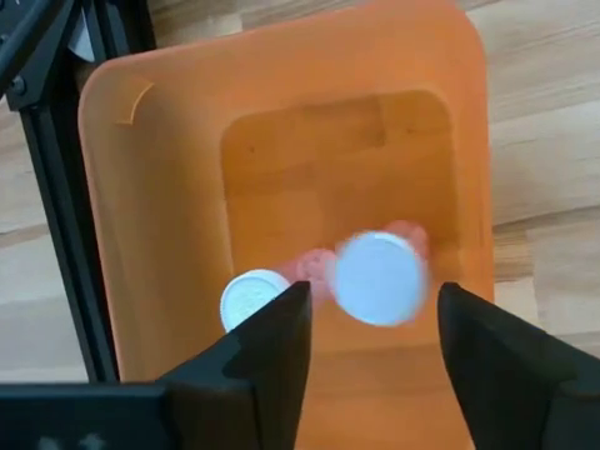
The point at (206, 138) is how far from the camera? roughly 191 mm
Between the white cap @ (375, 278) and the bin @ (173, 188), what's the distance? roughly 102 mm
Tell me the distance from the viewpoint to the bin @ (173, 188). roughly 176 mm
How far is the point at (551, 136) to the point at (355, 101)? roughly 78 mm
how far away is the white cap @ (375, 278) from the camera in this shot roughly 113 mm
